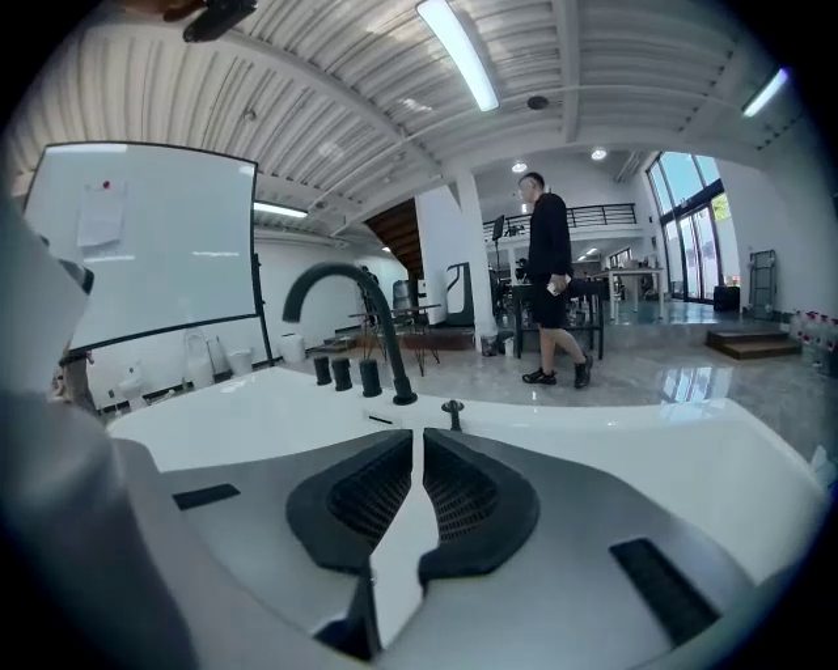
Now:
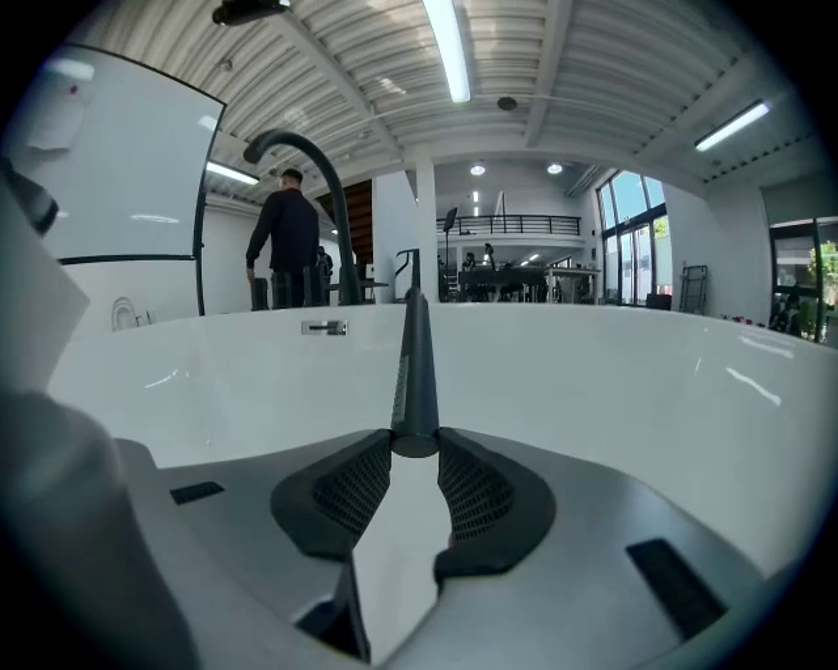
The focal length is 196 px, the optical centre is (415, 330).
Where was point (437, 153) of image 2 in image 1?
[476, 163]
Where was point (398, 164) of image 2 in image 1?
[438, 180]
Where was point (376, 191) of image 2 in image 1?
[420, 208]
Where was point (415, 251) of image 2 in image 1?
[465, 265]
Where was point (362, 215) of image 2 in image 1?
[409, 232]
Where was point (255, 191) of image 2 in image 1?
[306, 222]
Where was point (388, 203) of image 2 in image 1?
[433, 218]
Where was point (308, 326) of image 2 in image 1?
[373, 415]
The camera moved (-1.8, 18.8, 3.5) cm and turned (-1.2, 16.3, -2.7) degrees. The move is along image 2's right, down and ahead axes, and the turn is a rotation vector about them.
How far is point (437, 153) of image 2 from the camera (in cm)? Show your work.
In image 1: (476, 163)
Lens distortion: too large to triangulate
Estimated depth ≈ 231.6 cm
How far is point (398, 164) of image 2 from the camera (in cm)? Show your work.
In image 1: (438, 180)
Lens distortion: too large to triangulate
Estimated depth ≈ 251.6 cm
